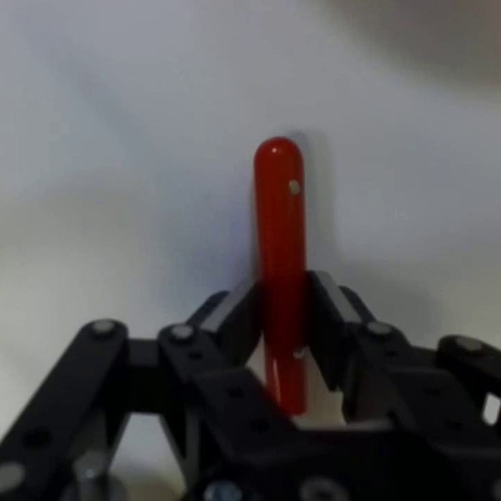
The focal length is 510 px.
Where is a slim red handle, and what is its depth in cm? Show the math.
Pixel: (279, 201)
Endpoints: (257, 276), (305, 275)
Apparent span = √((305 - 257)² + (276 - 275)²) = 48 px
Actual span ≈ 1.5 cm
Depth = focal length · actual span / apparent span = 510 · 1.5 / 48 = 15.9 cm
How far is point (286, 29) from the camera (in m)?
0.17
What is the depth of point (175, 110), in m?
0.17
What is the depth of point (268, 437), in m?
0.09
